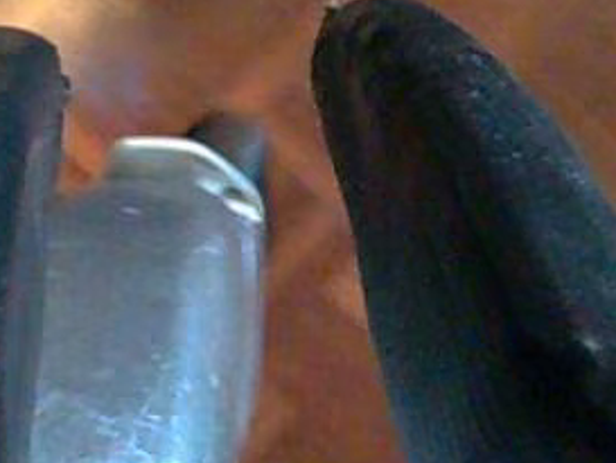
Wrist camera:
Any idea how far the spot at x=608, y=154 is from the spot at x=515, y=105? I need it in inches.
Around 25.3 inches.

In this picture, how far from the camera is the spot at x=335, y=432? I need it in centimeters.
Approximately 69.7 centimeters.

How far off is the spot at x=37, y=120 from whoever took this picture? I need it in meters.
0.074 meters or so.

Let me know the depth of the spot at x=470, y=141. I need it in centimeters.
Estimated at 6.7 centimeters.

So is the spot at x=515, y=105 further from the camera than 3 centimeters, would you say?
Yes.

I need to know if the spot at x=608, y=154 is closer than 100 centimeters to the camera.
Yes.

